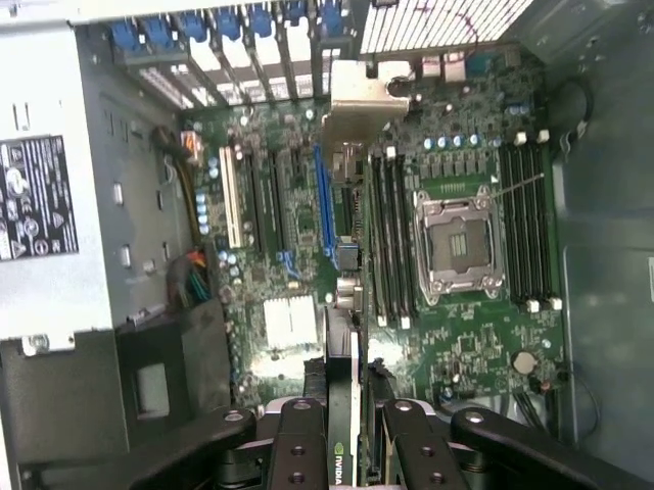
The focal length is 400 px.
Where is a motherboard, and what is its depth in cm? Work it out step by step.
Position in the image: (462, 321)
Endpoints: (209, 252), (553, 217)
Span in pixels = √((553 − 209)² + (252 − 217)²) = 346 px
True span ≈ 31.0 cm
Depth = focal length × true span ÷ span in pixels = 400 × 31.0 ÷ 346 = 35.8 cm
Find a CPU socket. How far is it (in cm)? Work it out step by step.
Position in the image: (457, 230)
Endpoints: (454, 199), (462, 291)
Span in pixels = √((462 − 454)² + (291 − 199)²) = 92 px
True span ≈ 8.3 cm
Depth = focal length × true span ÷ span in pixels = 400 × 8.3 ÷ 92 = 36.1 cm
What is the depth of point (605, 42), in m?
0.270
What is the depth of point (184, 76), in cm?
27.8
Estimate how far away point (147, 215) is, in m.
0.280
